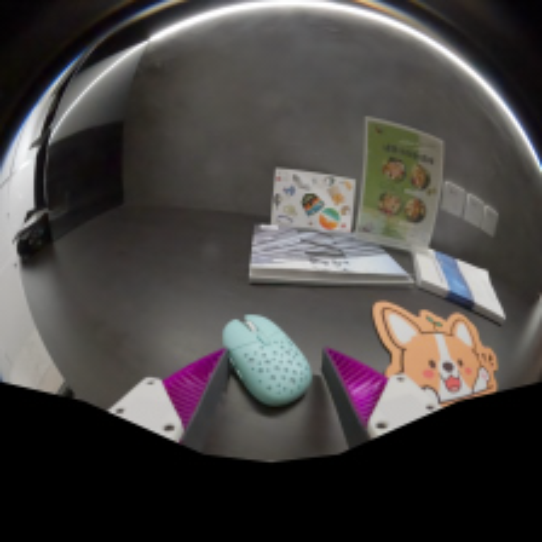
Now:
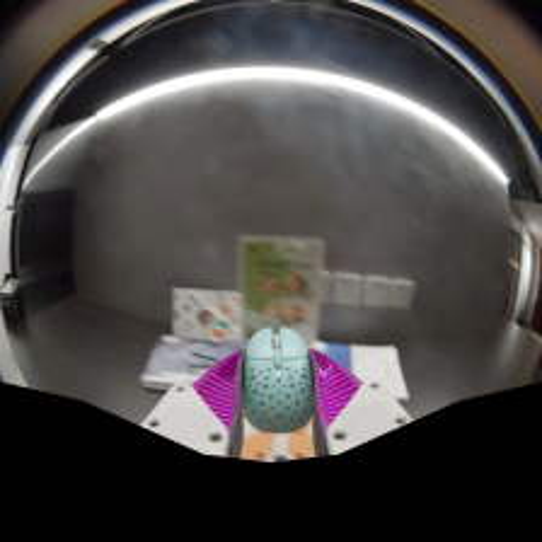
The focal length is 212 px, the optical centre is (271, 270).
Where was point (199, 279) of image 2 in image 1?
[304, 162]
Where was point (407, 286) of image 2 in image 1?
[493, 214]
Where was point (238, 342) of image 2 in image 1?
[350, 235]
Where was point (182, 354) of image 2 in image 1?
[292, 242]
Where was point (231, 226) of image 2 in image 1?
[345, 110]
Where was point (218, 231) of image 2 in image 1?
[331, 113]
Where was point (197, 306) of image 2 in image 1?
[303, 189]
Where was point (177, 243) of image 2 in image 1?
[278, 122]
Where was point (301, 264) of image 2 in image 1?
[425, 158]
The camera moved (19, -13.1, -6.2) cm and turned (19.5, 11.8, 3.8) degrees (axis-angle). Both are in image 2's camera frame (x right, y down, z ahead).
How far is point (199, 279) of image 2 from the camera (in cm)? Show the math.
Same point in image 1: (304, 162)
Lens distortion: too large to triangulate
Estimated depth ~ 64.6 cm
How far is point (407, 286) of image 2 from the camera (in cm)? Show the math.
Same point in image 1: (493, 214)
Lens distortion: too large to triangulate
Estimated depth ~ 59.7 cm
